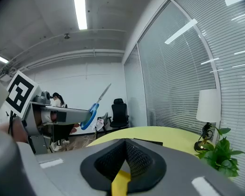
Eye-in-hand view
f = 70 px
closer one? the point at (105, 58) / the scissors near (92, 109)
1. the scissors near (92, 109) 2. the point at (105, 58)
1. the scissors near (92, 109)
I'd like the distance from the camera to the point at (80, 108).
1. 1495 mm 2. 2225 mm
2. 2225 mm
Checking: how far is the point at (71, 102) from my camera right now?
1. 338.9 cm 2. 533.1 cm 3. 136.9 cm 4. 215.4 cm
4. 215.4 cm
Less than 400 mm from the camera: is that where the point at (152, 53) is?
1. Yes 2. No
2. No
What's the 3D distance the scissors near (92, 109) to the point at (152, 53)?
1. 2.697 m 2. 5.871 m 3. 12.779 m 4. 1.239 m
4. 1.239 m
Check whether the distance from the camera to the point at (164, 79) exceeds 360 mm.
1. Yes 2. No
1. Yes
